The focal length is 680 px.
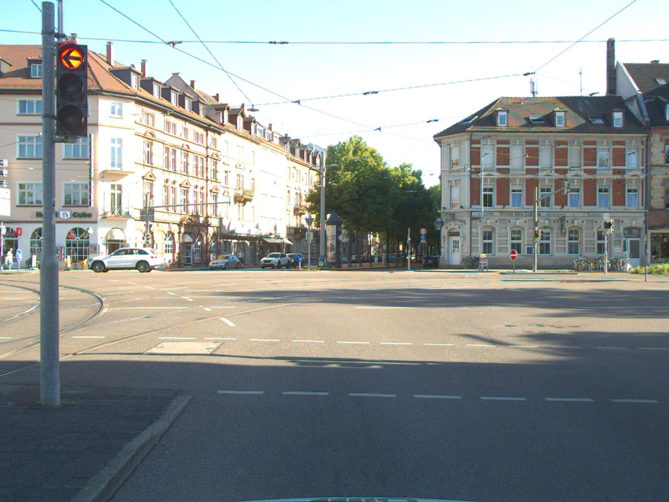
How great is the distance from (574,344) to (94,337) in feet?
25.3

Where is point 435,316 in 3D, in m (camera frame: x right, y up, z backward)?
(2.21, -1.37, -14.81)

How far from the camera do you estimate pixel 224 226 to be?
77.0 metres

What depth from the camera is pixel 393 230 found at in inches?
3139

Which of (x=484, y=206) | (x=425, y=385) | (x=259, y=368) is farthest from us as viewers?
(x=484, y=206)

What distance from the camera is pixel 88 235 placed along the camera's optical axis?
6204 cm

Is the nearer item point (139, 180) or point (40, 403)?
point (40, 403)

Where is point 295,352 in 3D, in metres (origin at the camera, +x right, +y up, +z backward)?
(-0.55, -1.37, -9.63)

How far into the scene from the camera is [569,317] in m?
15.0

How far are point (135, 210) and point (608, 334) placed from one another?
52096 mm

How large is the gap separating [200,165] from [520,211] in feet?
111

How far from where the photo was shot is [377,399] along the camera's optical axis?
688 centimetres

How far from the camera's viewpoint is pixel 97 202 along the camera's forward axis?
2243 inches

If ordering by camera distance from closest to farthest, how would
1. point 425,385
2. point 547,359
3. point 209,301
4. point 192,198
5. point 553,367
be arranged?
point 425,385, point 553,367, point 547,359, point 209,301, point 192,198

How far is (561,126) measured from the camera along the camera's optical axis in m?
58.4

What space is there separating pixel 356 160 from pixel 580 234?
2243 cm

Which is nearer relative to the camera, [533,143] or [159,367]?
[159,367]

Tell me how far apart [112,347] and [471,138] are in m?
51.6

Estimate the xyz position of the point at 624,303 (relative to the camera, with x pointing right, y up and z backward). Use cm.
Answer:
(793, -137, -1853)

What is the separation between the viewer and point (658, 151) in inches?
2301

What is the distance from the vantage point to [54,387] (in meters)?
6.09

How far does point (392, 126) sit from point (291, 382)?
17.1 meters

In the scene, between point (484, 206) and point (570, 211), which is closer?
point (570, 211)
